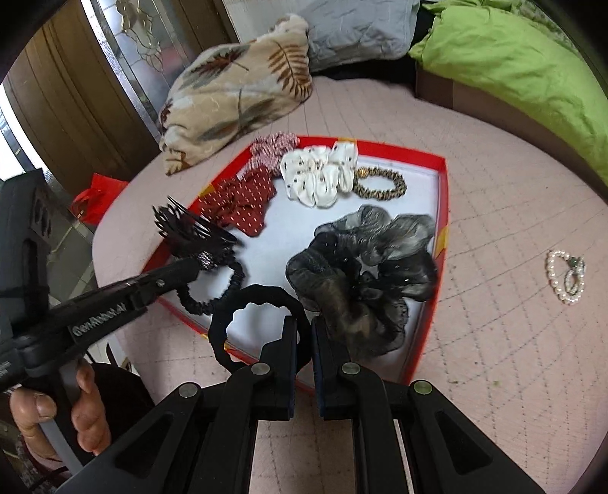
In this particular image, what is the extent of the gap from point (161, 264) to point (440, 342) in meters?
0.286

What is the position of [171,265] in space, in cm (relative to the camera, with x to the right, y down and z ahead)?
(-9.6, 0.2, 15.7)

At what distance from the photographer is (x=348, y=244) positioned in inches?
5.81

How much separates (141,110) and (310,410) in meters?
1.084

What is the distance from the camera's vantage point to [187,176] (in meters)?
0.370

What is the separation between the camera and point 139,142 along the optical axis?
0.691 m

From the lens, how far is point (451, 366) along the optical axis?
5.25 inches

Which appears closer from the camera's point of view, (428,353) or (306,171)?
(428,353)

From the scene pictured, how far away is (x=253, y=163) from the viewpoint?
26.7 cm

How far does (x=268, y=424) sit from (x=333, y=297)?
0.107 m

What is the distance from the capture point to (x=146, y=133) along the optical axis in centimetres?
70.0

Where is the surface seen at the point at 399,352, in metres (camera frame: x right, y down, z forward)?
(0.070, 0.062, 0.144)

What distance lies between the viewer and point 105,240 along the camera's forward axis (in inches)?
14.84

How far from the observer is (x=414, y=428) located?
0.175 feet

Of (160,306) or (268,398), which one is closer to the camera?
(268,398)

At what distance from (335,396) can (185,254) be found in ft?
0.674
